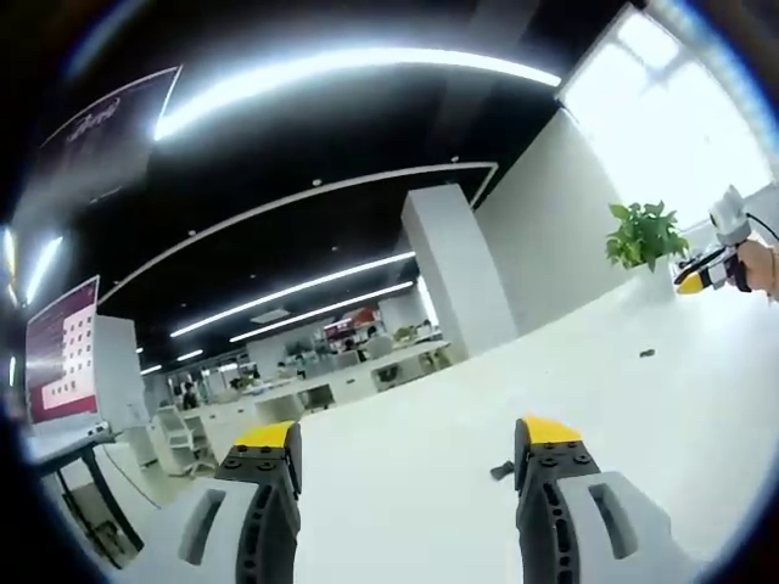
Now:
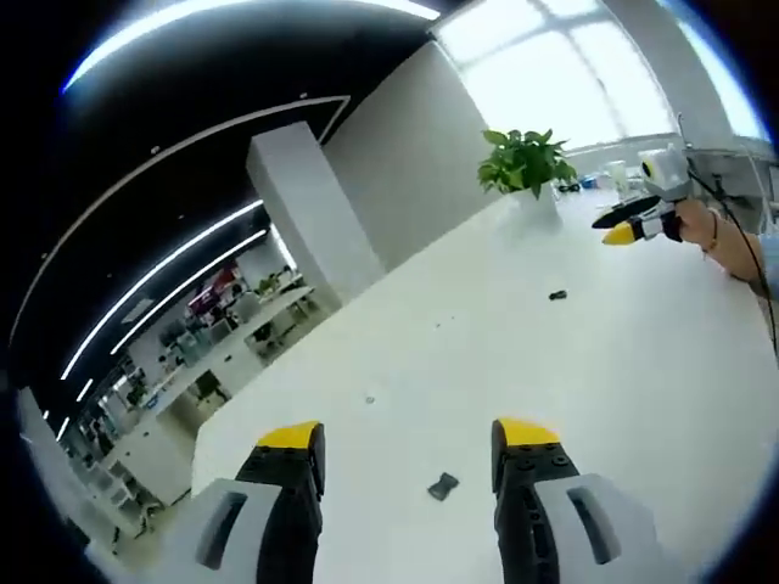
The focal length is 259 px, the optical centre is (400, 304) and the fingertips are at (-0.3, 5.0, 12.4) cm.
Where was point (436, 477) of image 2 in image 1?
[500, 463]
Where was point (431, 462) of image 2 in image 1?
[501, 455]
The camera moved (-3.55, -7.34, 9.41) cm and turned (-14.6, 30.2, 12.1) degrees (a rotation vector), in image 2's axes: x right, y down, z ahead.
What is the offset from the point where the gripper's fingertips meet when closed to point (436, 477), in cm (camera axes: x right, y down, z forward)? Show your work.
In image 1: (500, 463)
Lens distortion: large, but it mostly cancels out here
Without the rotation = (500, 463) rotated by (14.6, -30.2, -12.1) degrees = (376, 368)
Shift in y = 368 - 477 = -109 px
Pixels from centre = 368 - 304 = 64 px
Depth = (focal length * move down - pixels from centre * move ahead) / shift = (259 * (-7.34) - 64 * 9.41) / (-109) = (-1901.06 - 602.24) / (-109) = -2503.3 / (-109) = 23.0 cm
Right of the camera ~ 3.8 cm
Down from the camera ~ 18.5 cm
From the fingertips = (right, down, depth) - fingertips = (3.8, 18.5, 23.0) - (-0.3, 5.0, 12.4) = (4.1, 13.5, 10.6) cm
Is that point where the fingertips would close? no
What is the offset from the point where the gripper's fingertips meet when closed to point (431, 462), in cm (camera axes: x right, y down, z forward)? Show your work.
In image 1: (501, 455)
Lens distortion: large, but it mostly cancels out here
Without the rotation = (501, 455) rotated by (14.6, -30.2, -12.1) degrees = (375, 362)
Shift in y = 362 - 462 = -100 px
Pixels from centre = 362 - 304 = 58 px
Depth = (focal length * move down - pixels from centre * move ahead) / shift = (259 * (-7.34) - 58 * 9.41) / (-100) = (-1901.06 - 545.78) / (-100) = -2446.84 / (-100) = 24.5 cm
Right of the camera ~ 3.4 cm
Down from the camera ~ 17.4 cm
From the fingertips = (right, down, depth) - fingertips = (3.4, 17.4, 24.5) - (-0.3, 5.0, 12.4) = (3.7, 12.4, 12.1) cm
Is that point where the fingertips would close? no
